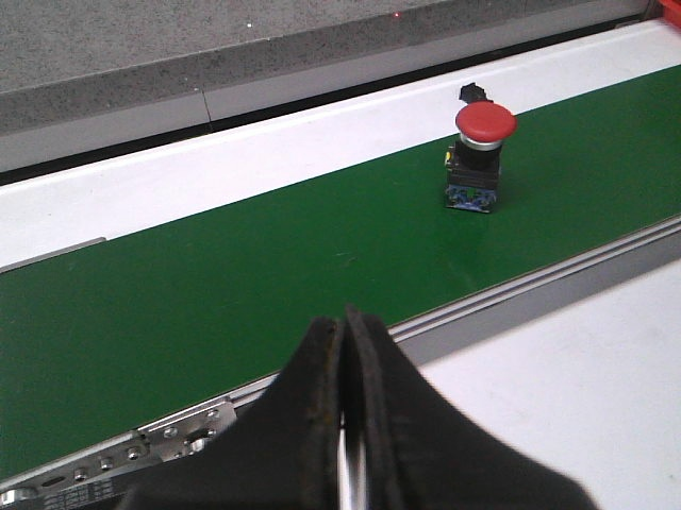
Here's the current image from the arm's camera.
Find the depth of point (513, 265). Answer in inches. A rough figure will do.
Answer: It's roughly 14 in from the lens.
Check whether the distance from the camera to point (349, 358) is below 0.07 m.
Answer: no
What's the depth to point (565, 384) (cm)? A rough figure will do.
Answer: That's 37 cm.
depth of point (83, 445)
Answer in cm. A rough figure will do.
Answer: It's roughly 29 cm from the lens.
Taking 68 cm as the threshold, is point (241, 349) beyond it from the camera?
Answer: no
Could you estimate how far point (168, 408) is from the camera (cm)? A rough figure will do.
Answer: It's 30 cm away.
